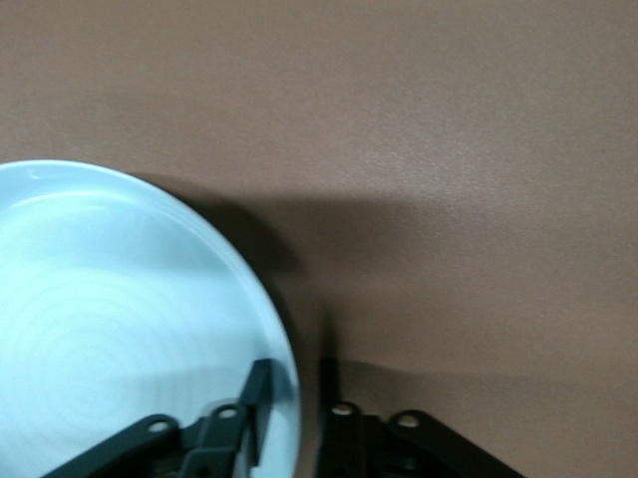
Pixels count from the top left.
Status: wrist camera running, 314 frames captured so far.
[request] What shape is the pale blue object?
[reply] It is round, with part of it cut off by the edge of the picture.
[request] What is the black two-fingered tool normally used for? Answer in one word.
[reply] Gripping
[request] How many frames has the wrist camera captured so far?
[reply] 314 frames
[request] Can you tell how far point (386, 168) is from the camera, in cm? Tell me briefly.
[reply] About 14.7cm.
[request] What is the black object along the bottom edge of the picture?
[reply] A robot gripper
